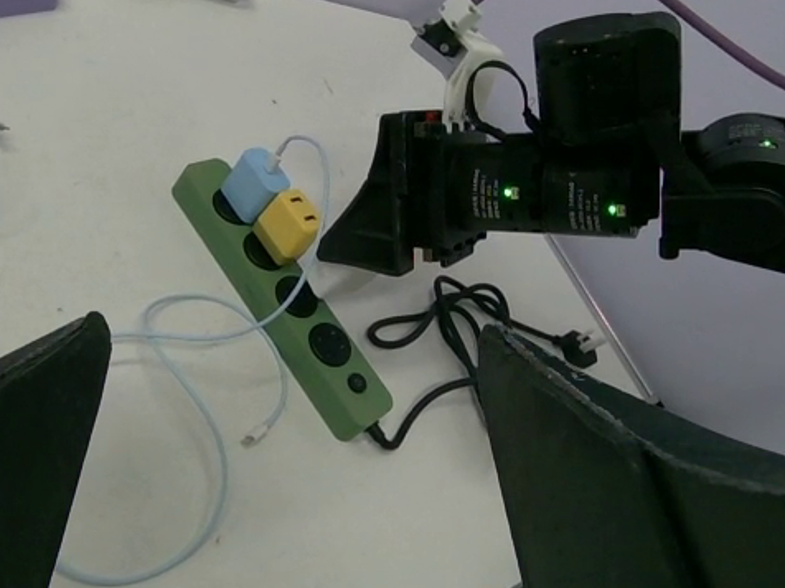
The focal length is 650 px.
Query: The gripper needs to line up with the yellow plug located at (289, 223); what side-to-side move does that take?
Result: left 0.7 in
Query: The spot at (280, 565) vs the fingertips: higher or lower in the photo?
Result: lower
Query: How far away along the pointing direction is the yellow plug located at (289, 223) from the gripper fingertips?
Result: 9.6 in
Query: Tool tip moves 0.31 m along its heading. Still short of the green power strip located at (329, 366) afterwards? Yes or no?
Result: no
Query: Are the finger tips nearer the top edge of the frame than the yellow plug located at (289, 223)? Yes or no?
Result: no
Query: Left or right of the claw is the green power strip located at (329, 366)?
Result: right
